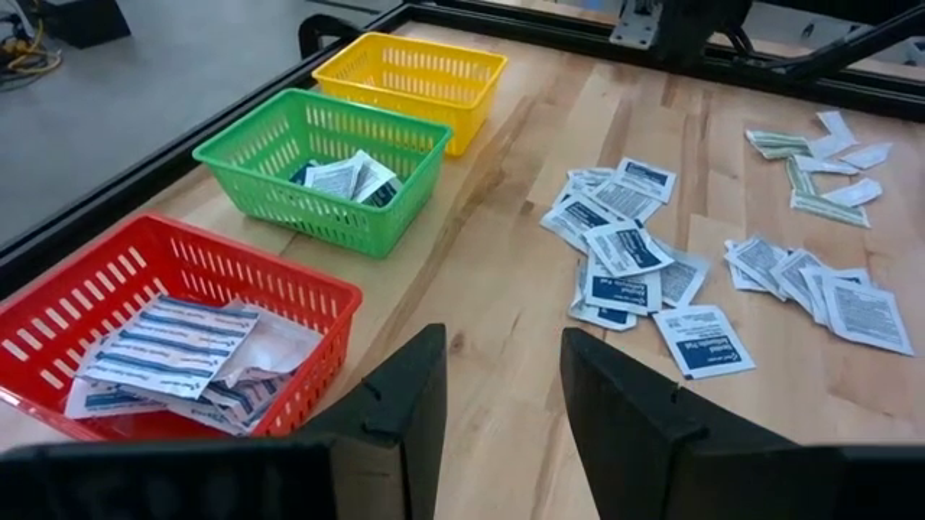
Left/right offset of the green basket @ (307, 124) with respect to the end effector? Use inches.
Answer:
Left: 5.8 in.
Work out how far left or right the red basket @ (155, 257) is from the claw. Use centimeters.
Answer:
Left: 19.8 cm.
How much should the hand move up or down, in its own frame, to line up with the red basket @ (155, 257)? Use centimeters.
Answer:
Down: 3.6 cm.
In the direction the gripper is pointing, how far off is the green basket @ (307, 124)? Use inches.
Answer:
12.5 in.
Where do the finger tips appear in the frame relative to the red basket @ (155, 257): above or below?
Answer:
Below.
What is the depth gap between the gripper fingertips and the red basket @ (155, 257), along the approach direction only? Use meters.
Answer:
0.167 m.
